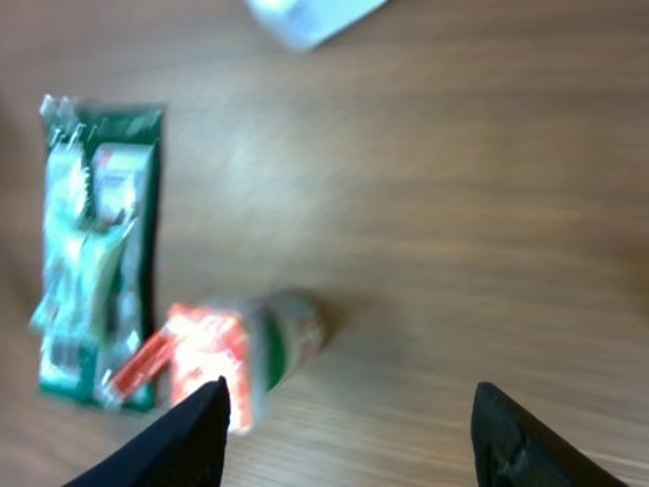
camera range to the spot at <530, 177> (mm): 281
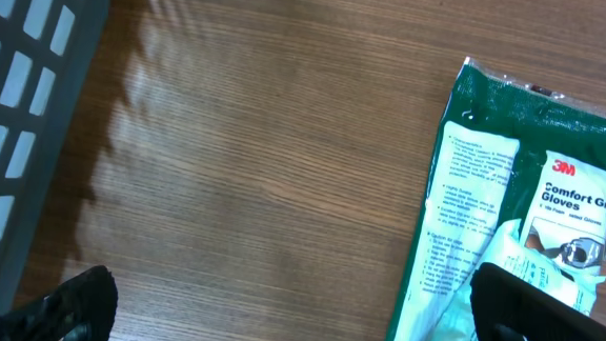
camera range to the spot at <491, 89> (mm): 243
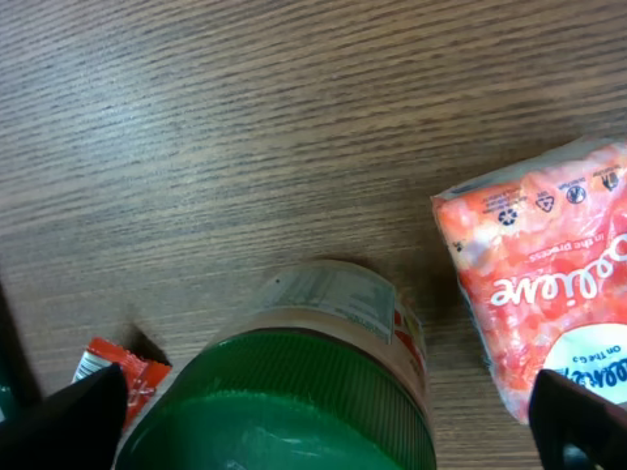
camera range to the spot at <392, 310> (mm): 123
